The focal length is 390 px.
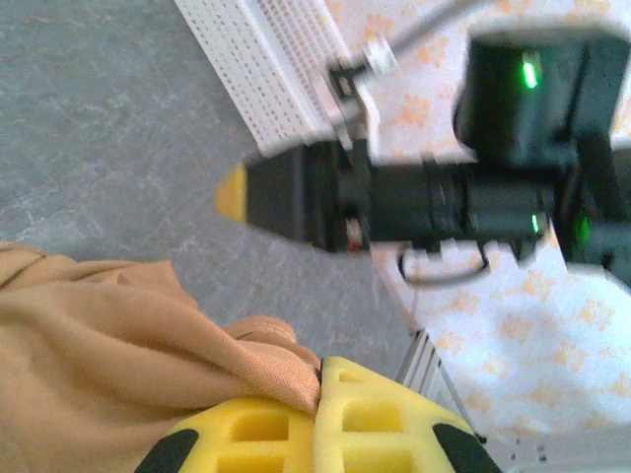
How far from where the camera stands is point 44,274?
25.4cm

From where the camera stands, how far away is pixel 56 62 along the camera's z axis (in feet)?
1.113

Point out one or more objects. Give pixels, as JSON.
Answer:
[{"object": "t-shirt", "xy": [99, 335]}]

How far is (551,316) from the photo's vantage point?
2.155ft

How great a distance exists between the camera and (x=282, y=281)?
1.581 ft

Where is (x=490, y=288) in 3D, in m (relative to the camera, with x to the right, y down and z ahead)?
(0.320, 0.091, 0.688)

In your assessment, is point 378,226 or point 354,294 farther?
point 354,294

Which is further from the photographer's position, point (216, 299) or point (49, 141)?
point (216, 299)

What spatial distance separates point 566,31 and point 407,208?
0.371 feet

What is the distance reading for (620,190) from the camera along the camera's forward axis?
0.198 meters

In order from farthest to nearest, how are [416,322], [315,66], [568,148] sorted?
[416,322] > [315,66] > [568,148]

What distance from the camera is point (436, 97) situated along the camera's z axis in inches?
24.48

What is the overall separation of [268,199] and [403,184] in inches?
3.14

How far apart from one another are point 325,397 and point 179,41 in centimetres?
51.6

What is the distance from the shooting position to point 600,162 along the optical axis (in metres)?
0.195

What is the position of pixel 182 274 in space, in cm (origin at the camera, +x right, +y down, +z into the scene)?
(-12.2, 3.5, 37.0)

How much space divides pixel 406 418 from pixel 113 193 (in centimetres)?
34.4

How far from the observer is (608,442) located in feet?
1.173
